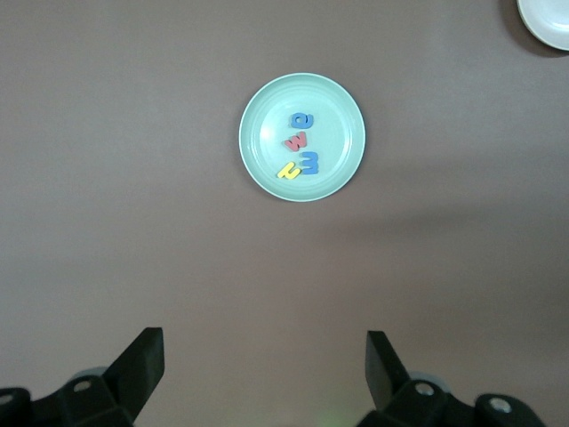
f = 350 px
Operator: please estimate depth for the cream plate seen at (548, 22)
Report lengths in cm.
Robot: 52.1 centimeters
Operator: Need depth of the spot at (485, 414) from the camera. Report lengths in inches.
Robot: 3.7 inches
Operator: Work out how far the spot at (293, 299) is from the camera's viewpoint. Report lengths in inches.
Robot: 24.7 inches
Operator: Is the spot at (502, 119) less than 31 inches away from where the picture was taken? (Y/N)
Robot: Y
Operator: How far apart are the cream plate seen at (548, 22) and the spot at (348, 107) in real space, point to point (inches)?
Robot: 12.8 inches
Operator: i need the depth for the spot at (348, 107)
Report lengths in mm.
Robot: 541 millimeters
